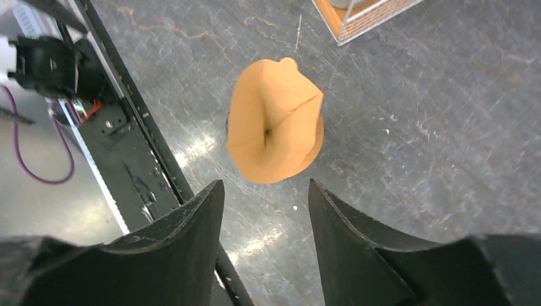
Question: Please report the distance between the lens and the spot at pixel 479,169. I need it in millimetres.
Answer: 440mm.

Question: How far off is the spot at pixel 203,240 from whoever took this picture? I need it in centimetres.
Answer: 10cm.

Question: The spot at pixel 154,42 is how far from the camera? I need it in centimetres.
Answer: 53cm.

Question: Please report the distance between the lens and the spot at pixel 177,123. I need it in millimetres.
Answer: 514mm.

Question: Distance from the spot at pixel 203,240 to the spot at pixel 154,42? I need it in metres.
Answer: 0.53m.

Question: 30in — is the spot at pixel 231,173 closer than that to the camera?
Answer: Yes.

